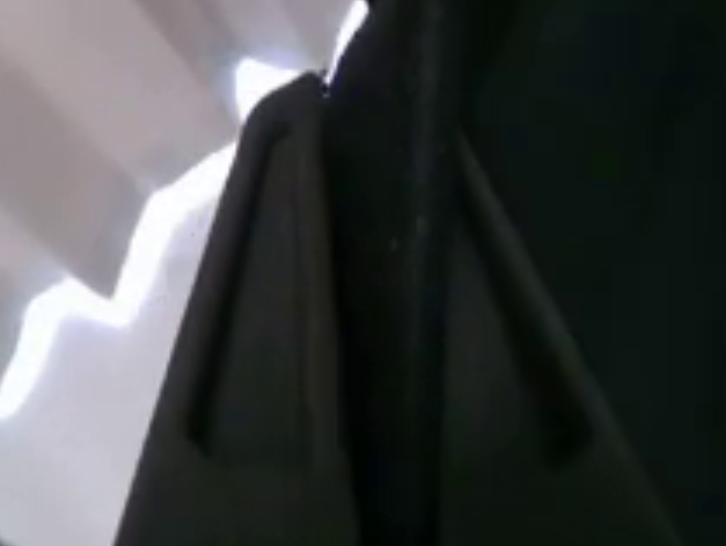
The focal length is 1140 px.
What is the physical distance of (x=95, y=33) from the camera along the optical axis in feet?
4.020

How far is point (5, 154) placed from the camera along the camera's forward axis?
122.6 centimetres

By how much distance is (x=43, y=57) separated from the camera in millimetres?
1197

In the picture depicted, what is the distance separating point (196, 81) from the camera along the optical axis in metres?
1.375

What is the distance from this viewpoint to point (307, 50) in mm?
1452

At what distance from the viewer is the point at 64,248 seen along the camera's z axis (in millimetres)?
1362

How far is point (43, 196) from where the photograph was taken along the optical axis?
4.242 ft

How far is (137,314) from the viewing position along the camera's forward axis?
1430mm

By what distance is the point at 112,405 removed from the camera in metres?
1.390

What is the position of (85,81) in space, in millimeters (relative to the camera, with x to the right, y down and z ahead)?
(-320, -217, 1254)
